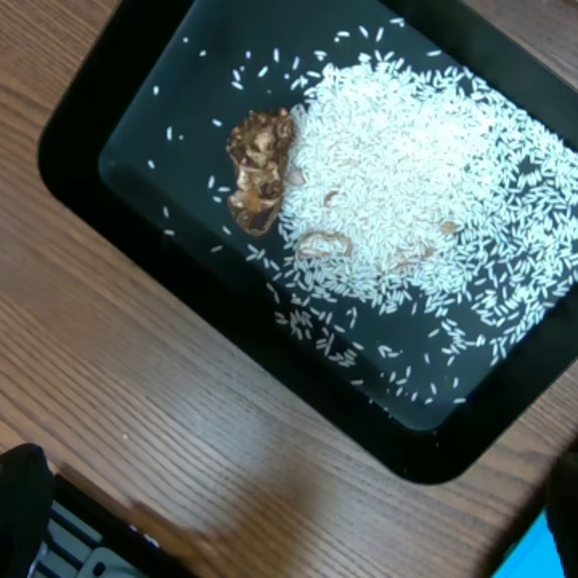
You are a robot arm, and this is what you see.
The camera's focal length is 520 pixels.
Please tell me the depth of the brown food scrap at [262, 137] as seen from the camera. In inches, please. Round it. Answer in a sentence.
In camera coordinates, the brown food scrap at [262, 137] has a depth of 10 inches.

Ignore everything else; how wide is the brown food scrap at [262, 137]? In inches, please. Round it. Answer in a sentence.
A grasp on the brown food scrap at [262, 137] requires a jaw opening of about 1 inch.

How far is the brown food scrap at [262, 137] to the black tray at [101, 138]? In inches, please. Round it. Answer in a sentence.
The distance separating the brown food scrap at [262, 137] and the black tray at [101, 138] is roughly 4 inches.

